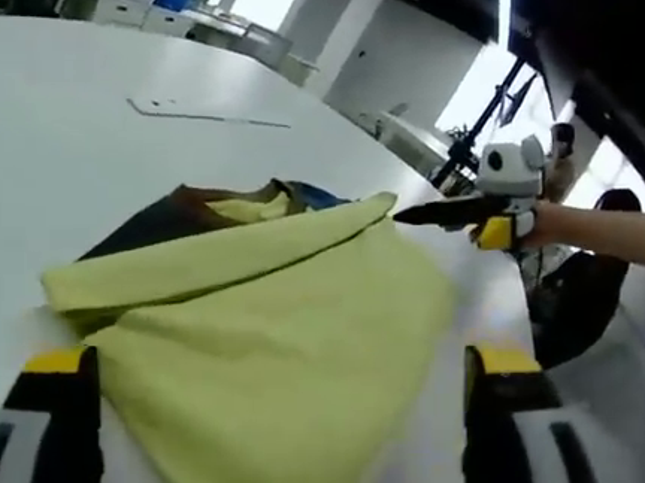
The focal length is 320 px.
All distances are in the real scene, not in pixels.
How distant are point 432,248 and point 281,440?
0.378 metres

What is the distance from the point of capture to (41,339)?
0.306ft

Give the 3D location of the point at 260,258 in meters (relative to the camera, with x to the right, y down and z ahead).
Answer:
(-0.041, 0.012, 0.209)

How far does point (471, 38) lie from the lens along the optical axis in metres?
4.016

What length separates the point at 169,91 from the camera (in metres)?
0.379

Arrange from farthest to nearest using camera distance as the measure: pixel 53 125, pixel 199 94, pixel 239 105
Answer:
pixel 239 105
pixel 199 94
pixel 53 125

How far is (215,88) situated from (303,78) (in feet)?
12.426

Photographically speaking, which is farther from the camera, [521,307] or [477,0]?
[477,0]

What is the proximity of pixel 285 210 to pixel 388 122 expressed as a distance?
2282 mm

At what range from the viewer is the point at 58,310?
0.335ft

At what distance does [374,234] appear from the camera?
0.348 metres

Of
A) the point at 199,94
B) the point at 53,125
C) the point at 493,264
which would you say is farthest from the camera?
the point at 493,264

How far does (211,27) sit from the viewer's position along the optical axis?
7.310 feet

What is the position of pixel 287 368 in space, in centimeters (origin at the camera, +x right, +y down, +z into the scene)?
(-1.7, 7.0, 16.2)

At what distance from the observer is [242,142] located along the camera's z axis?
37.0cm

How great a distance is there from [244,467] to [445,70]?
5575 mm

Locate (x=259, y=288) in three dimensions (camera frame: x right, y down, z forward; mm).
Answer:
(-40, 30, 196)

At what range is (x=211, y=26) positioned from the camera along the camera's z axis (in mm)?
2186

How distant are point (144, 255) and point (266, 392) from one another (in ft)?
0.317

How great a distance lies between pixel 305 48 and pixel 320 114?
4.057 meters

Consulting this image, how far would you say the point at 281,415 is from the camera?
13.8 centimetres

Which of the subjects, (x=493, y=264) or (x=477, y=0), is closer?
(x=493, y=264)

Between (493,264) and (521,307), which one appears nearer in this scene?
(521,307)
